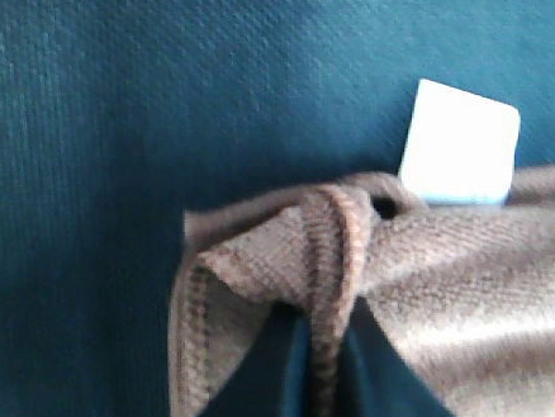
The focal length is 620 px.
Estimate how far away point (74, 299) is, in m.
0.135
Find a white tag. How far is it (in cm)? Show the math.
Pixel: (459, 143)
Endpoints: (448, 202), (473, 94)
Span in the image = √((473 − 448)² + (202 − 94)²) = 111 px
Actual span ≈ 2.7 cm
Distance = focal length × actual span / span in the image = 620 × 2.7 / 111 = 15.1 cm
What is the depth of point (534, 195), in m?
0.160
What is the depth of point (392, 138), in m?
0.151
